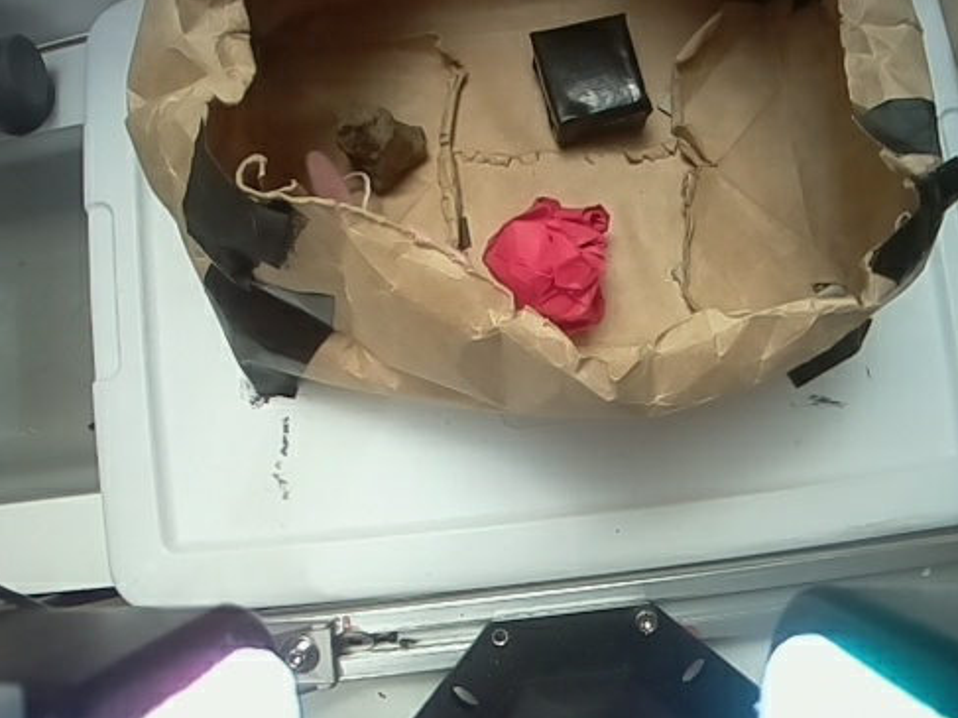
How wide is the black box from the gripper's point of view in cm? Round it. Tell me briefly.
It measures about 4cm.
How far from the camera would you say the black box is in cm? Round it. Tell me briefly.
It's 27cm away.
